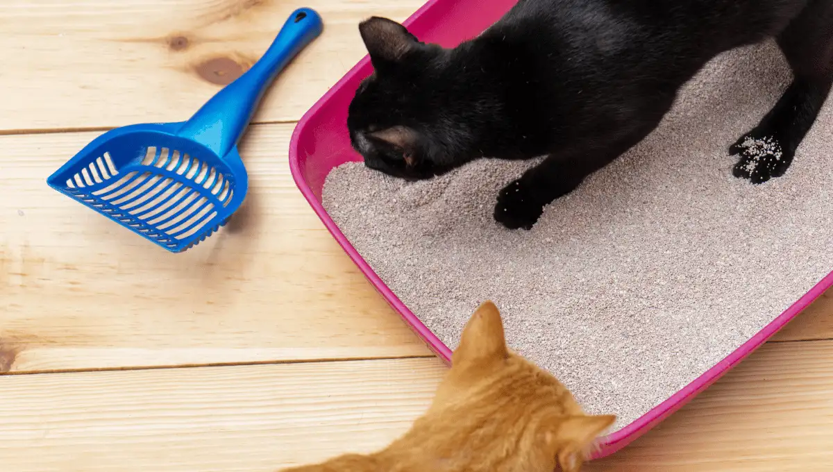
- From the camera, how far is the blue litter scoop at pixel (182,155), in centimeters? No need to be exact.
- about 81 centimeters
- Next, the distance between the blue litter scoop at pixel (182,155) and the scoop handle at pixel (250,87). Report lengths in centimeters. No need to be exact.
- about 8 centimeters
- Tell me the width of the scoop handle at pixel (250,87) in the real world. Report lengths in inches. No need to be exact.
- about 1 inch
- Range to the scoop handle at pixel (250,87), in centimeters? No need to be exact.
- about 81 centimeters
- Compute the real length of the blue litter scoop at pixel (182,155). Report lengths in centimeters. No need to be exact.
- about 23 centimeters
